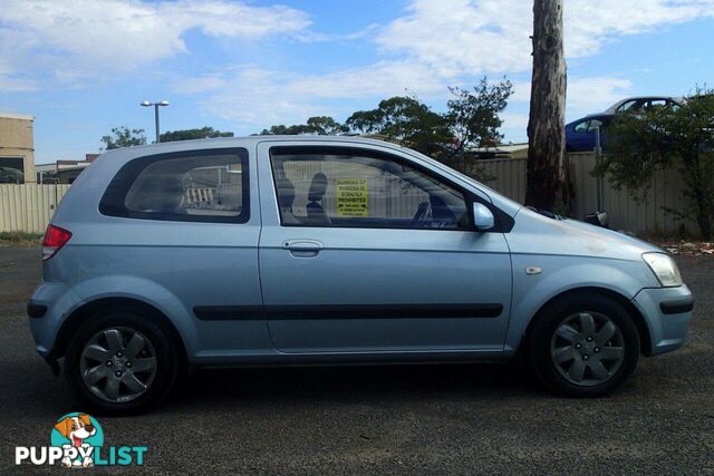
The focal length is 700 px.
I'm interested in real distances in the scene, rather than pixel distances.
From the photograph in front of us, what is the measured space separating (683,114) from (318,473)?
11.0 m

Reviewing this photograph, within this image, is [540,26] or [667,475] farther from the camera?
[540,26]

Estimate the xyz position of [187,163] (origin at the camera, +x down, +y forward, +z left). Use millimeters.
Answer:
(-494, 4598, 1117)

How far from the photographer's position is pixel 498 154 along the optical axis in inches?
739

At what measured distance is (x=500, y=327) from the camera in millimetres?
4465

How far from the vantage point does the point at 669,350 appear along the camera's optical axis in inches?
183

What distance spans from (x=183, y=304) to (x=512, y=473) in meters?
2.18

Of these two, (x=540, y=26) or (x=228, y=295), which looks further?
(x=540, y=26)

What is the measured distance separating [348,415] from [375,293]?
0.79 metres

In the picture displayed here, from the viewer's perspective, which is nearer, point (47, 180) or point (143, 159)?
point (143, 159)

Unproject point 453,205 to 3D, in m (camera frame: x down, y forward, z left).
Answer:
(-0.21, 4.57, -0.63)

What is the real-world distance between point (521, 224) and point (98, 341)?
9.11 ft

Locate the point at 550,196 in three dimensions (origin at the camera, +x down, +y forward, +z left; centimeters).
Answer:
(-81, 1370, -381)

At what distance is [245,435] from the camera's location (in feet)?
13.3

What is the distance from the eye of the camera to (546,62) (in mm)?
13055

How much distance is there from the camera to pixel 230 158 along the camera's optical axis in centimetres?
459

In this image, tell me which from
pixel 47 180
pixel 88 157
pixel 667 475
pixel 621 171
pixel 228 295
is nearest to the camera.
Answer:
pixel 667 475

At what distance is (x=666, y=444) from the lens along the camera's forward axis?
3801 millimetres

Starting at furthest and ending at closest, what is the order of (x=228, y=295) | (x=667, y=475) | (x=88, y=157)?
1. (x=88, y=157)
2. (x=228, y=295)
3. (x=667, y=475)

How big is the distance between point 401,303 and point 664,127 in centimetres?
990

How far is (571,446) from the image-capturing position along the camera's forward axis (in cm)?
379

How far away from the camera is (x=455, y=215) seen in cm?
455

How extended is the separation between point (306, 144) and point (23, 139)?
3066 cm
